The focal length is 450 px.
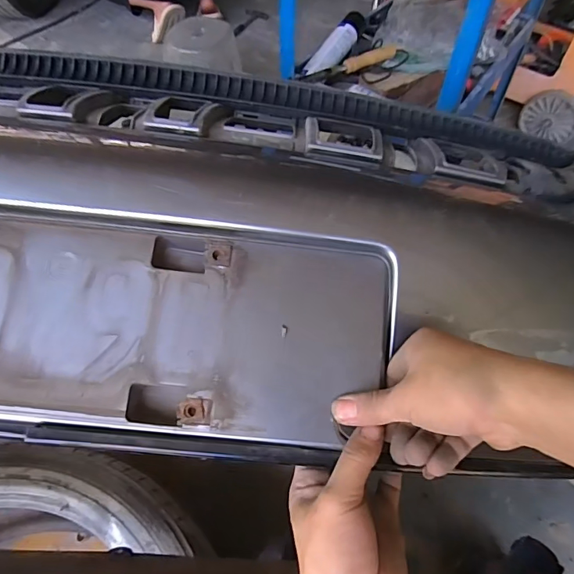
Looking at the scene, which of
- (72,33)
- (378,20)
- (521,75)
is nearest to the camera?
(378,20)

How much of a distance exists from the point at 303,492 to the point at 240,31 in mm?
2113

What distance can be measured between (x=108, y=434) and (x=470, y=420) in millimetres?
238

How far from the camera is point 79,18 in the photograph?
194.3 centimetres

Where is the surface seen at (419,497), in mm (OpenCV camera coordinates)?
(246, 390, 836)

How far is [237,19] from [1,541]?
2.105 meters

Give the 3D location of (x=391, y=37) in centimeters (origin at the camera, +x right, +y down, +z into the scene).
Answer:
(23.8, -56.9, 102.4)

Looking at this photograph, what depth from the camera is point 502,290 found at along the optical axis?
2.245ft

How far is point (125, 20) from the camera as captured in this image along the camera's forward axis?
198.1 cm

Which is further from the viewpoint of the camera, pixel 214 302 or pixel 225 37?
pixel 225 37

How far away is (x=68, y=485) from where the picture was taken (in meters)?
0.641

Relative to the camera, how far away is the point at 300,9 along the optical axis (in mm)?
2181

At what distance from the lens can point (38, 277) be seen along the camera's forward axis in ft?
1.134

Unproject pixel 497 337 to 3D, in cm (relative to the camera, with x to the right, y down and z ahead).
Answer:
(32.8, 7.8, 69.6)

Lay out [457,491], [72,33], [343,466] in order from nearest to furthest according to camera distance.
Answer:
[343,466] < [457,491] < [72,33]

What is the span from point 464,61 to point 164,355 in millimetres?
658

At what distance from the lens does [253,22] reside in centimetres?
206.1

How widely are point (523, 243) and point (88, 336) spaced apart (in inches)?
23.10

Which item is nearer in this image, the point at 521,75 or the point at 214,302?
the point at 214,302

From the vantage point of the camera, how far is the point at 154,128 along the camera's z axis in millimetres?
395

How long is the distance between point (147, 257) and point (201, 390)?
0.108 m

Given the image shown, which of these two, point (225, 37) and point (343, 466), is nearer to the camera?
point (343, 466)

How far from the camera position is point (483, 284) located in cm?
71.1
